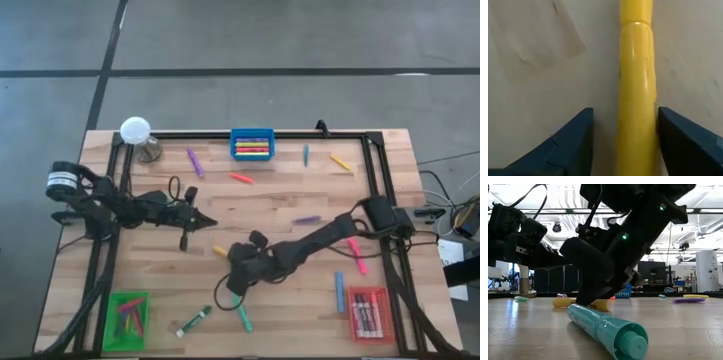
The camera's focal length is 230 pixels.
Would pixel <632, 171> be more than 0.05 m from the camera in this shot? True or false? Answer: True
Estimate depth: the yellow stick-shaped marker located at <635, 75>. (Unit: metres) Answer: 0.100
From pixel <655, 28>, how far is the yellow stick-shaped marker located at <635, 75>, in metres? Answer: 0.036
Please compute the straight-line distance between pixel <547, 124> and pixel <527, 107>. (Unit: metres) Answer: 0.013
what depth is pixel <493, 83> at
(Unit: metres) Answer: 0.115
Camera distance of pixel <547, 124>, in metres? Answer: 0.109
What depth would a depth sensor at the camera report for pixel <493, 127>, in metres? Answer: 0.109
